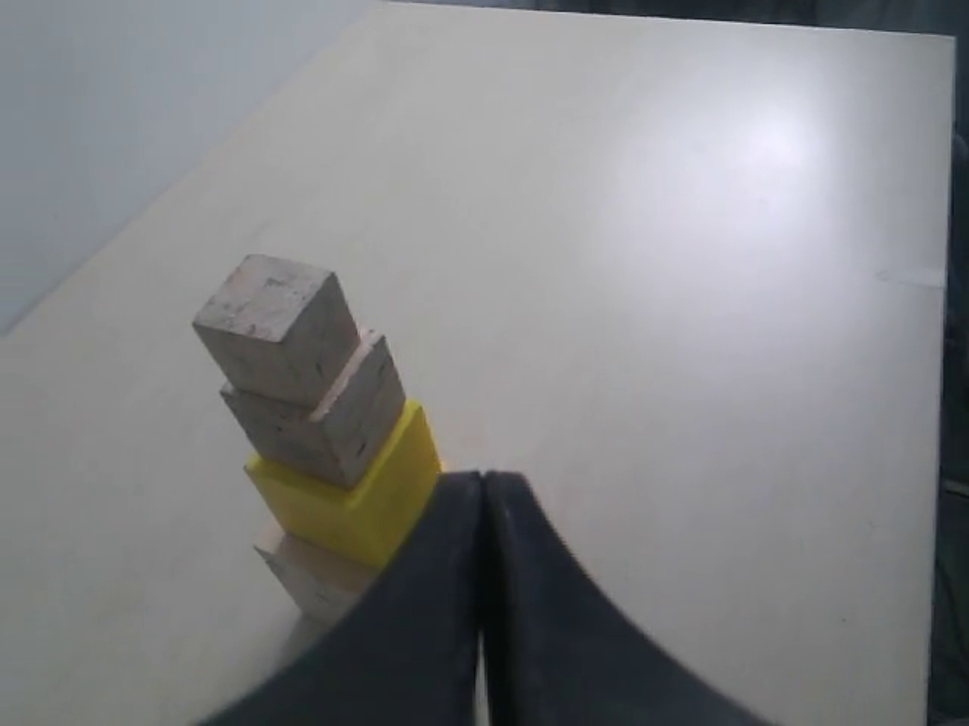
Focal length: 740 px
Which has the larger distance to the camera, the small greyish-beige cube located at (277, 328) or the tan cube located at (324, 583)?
the tan cube
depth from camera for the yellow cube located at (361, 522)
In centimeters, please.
about 31.9 cm
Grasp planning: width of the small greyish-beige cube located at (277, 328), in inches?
about 2.1 in
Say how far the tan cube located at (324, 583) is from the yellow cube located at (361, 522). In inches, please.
about 2.3 in
